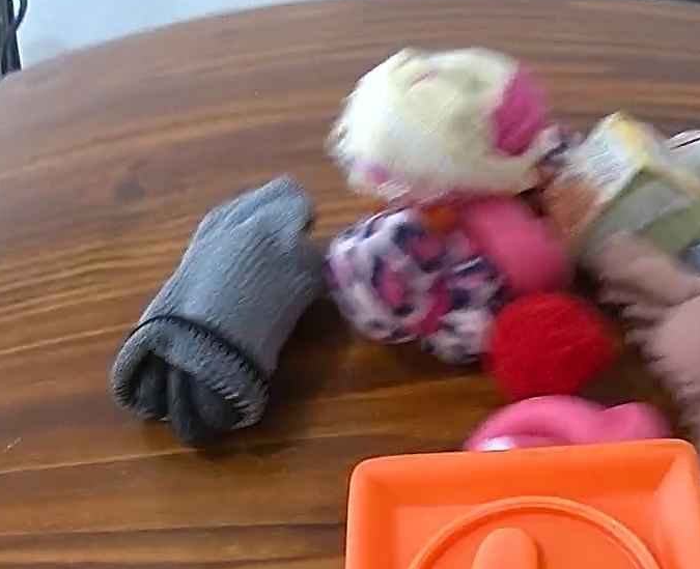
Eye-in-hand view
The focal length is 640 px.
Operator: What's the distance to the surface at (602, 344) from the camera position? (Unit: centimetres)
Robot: 19.8
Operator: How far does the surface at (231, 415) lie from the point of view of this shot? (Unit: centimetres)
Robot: 21.3
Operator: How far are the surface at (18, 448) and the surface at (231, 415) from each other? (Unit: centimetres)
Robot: 11.4
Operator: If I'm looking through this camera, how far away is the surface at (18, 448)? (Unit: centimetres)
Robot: 24.7
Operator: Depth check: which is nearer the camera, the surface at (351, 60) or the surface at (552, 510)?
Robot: surface at (552, 510)
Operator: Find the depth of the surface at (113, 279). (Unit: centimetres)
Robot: 31.8
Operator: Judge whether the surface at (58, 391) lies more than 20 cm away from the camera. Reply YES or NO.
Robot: YES
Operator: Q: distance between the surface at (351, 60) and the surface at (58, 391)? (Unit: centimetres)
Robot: 33.2
